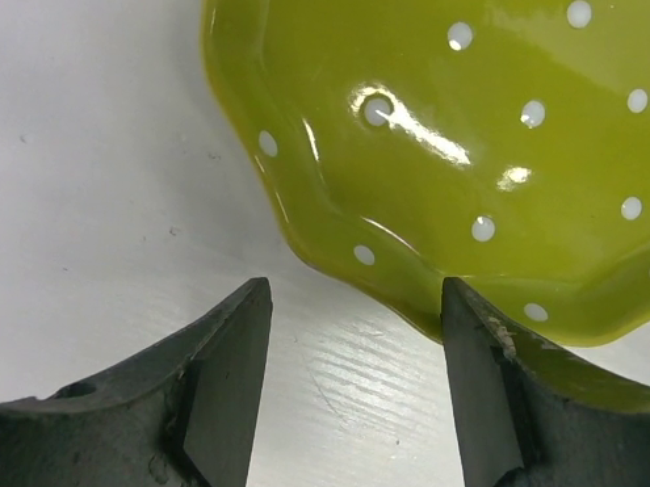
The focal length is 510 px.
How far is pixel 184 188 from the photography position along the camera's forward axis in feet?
0.49

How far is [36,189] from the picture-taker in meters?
0.14

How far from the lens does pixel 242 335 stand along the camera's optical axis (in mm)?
114

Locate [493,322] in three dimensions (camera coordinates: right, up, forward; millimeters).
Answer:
(35, -16, 106)

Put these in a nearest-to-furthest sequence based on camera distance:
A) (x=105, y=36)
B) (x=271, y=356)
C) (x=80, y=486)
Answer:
(x=80, y=486) → (x=105, y=36) → (x=271, y=356)

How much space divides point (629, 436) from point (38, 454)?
0.177 feet

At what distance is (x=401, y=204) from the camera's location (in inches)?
5.92

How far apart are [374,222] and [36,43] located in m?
0.10

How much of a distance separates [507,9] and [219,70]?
0.08m

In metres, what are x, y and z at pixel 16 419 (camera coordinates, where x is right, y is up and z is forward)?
(-0.025, -0.014, 0.043)

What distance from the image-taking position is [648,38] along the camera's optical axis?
0.14 meters

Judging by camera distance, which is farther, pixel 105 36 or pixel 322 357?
pixel 322 357

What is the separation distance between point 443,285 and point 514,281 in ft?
0.08

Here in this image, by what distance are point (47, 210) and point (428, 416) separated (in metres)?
0.13

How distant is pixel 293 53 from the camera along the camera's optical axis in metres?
0.14

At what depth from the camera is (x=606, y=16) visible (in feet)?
0.46

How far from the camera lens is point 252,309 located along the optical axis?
125mm

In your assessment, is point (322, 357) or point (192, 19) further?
point (322, 357)

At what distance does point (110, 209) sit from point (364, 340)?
0.09 meters

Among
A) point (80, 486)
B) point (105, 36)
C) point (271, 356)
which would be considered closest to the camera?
point (80, 486)

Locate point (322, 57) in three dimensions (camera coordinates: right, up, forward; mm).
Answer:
(-1, 50, 137)

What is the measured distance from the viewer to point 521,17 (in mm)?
142
